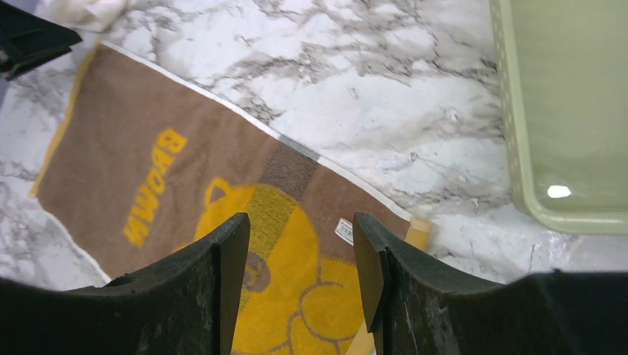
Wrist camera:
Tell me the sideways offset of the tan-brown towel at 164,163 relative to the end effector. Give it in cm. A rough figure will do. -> left 16 centimetres
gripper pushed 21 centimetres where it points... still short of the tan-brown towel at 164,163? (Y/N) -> N
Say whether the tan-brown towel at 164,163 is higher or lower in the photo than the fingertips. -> higher
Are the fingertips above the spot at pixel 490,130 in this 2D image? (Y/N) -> N
